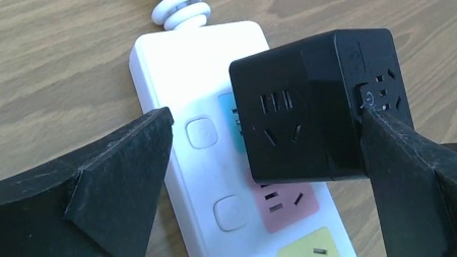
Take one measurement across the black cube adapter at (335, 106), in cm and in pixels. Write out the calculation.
True size ≈ 7.9 cm
Endpoints: (242, 127), (404, 91)
Size in the image = √((404 − 242)² + (127 − 91)²) = 166 px
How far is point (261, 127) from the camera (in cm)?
17.7
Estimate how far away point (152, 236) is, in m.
0.197
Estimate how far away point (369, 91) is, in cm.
16.4
